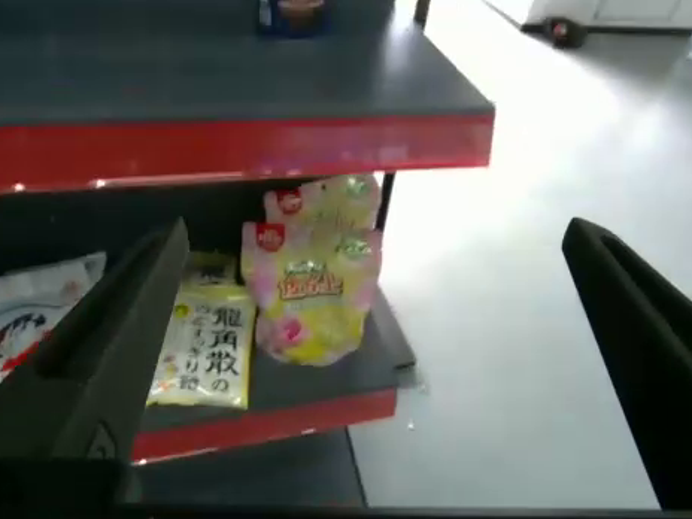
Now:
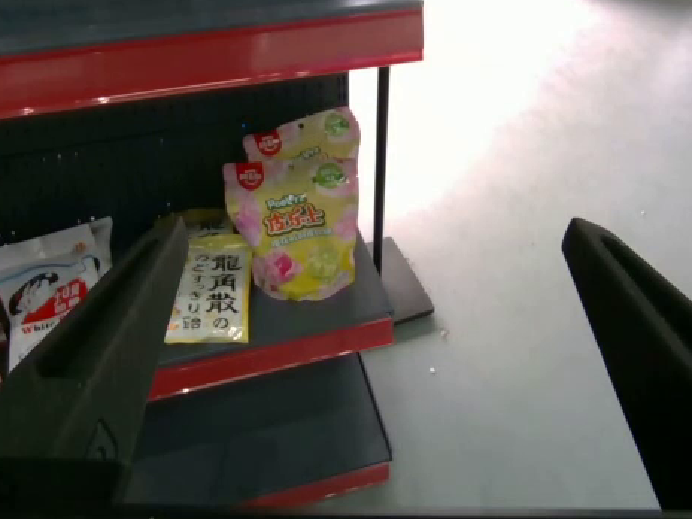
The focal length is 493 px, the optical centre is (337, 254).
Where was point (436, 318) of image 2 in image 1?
[417, 371]
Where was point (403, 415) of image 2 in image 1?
[379, 472]
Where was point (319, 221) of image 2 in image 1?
[336, 290]
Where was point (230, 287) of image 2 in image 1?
[231, 345]
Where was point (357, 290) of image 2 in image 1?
[361, 358]
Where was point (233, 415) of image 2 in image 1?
[206, 464]
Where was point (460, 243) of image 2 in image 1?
[444, 295]
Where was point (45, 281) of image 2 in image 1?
[31, 322]
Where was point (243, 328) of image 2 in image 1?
[243, 393]
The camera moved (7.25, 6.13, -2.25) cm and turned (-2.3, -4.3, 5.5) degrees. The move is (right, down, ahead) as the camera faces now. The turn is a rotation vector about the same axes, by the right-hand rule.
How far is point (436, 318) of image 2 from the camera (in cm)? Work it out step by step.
Match in image 1: (417, 371)
Lens distortion: small
Corrected for the turn = (417, 371) rotated by (2.3, 4.3, -5.5) degrees = (465, 342)
Disparity in x = 465 − 436 = 29 px
Pixels from centre = 465 − 337 = 128 px
Depth = (focal length × move right − pixels from centre × move ahead) ÷ disparity = (493 × 7.25 − 128 × (-2.25)) ÷ 29 = (3574.25 − (-288)) ÷ 29 = 3862.25 ÷ 29 = 133.2 cm
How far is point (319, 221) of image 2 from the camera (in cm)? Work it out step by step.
Match in image 1: (336, 290)
Lens distortion: small
Corrected for the turn = (336, 290) rotated by (2.3, 4.3, -5.5) degrees = (375, 268)
Disparity in x = 375 − 319 = 56 px
Pixels from centre = 375 − 337 = 38 px
Depth = (focal length × move right − pixels from centre × move ahead) ÷ disparity = (493 × 7.25 − 38 × (-2.25)) ÷ 56 = (3574.25 − (-85.5)) ÷ 56 = 3659.75 ÷ 56 = 65.4 cm
